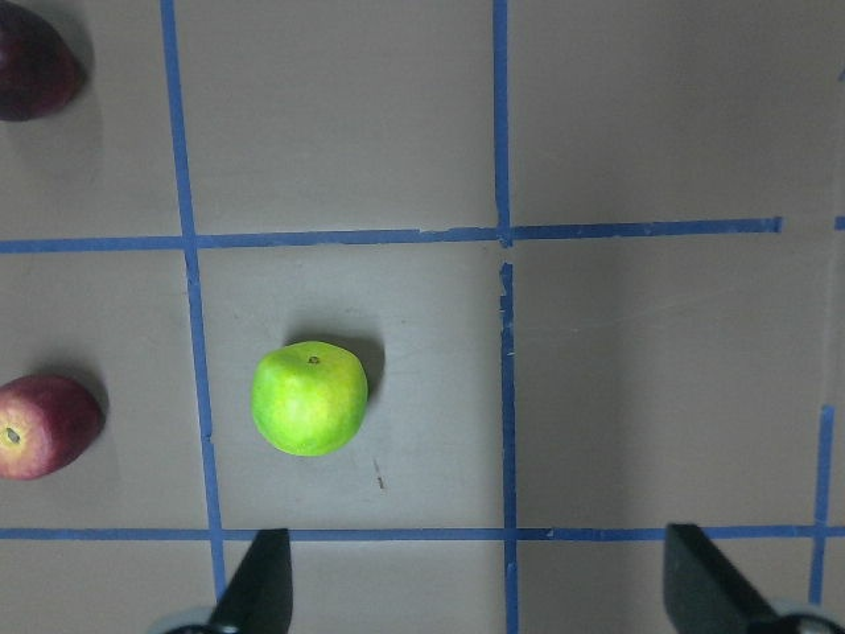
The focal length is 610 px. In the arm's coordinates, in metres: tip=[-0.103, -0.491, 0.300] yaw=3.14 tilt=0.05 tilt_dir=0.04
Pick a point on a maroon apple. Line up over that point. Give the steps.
Maroon apple: at (42, 75)
Spot straight below the gripper: (464, 348)
Error right in the image ≈ -0.279 m
Error up in the image ≈ 0.197 m
Image right, in the arm's axes = (cos(yaw), sin(yaw)) = (cos(3.14), sin(3.14)) = (-1.000, 0.002)
Image up, in the arm's axes = (-sin(yaw), cos(yaw)) = (-0.002, -1.000)
Move = error right * image right + error up * image up = -0.279 * (-1.000, 0.002) + 0.197 * (-0.002, -1.000) = (0.279, -0.198) m
Goal = tip + move = (-0.103, -0.491) + (0.279, -0.198) = (0.176, -0.689) m
Distance to move = sqrt(0.279^2 + (-0.198)^2) = 0.342 m
Lined up before moving (within 0.02 m)? 0.342 >= 0.02, so no
